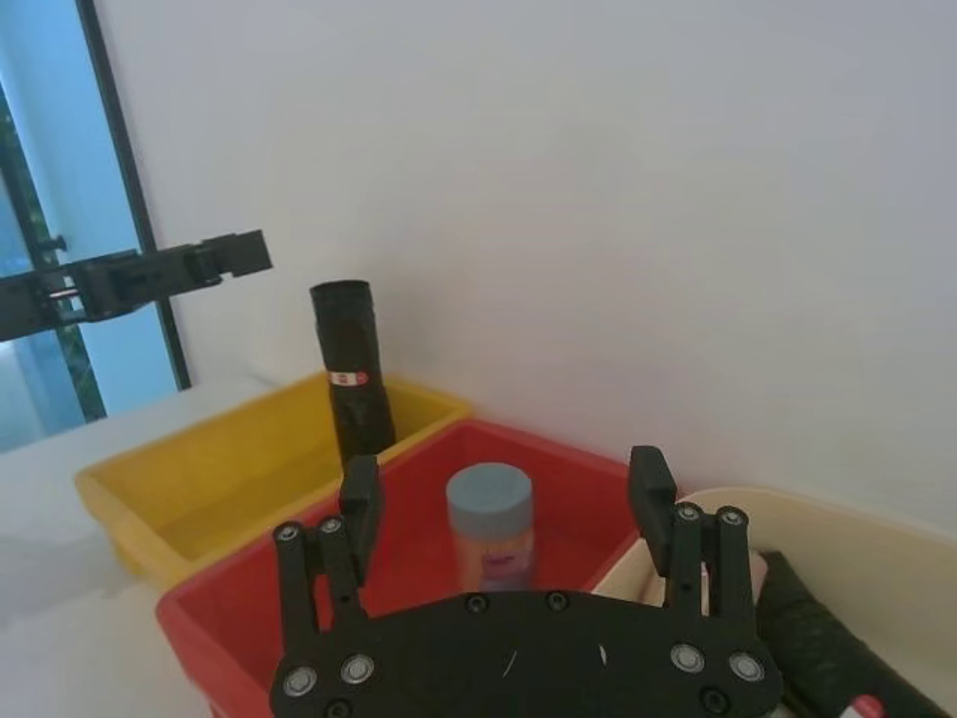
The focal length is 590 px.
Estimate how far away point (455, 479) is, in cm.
34.4
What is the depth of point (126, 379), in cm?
118.6
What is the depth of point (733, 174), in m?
0.293
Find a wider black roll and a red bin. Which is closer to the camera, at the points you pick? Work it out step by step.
Wider black roll: at (344, 310), depth ≈ 43.7 cm
Red bin: at (217, 617), depth ≈ 30.4 cm
Depths: 30.4 < 43.7
Closer: red bin
